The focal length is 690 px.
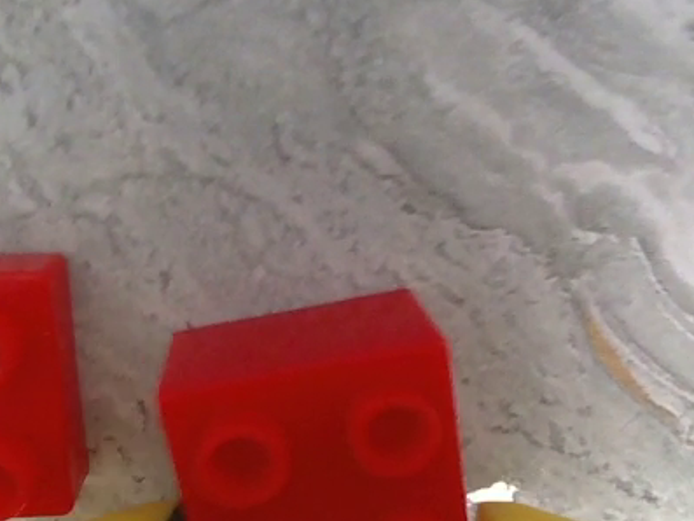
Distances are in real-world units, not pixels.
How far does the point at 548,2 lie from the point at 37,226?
0.067 m

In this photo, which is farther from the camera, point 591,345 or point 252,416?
point 591,345

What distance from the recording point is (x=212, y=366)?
0.075 m

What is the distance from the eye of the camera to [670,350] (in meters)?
0.099

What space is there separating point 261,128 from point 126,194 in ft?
0.060

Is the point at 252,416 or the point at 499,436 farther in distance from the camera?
the point at 499,436

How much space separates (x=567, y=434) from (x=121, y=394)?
0.208 feet

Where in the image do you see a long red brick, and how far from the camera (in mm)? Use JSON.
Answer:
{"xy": [313, 420], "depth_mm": 73}

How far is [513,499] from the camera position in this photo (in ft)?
0.334

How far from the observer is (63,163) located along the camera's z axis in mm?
81

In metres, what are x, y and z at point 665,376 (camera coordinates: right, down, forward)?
(0.046, 0.017, 0.100)

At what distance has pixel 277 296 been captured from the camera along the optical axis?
0.290 feet

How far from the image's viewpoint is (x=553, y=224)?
0.299 feet

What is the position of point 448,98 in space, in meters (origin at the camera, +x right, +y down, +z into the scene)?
(0.012, -0.020, 0.085)

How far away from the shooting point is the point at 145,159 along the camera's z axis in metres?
0.082

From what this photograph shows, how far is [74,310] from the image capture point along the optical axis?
0.085 meters

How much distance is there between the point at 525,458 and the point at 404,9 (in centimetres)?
6.4

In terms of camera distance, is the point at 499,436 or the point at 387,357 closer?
the point at 387,357
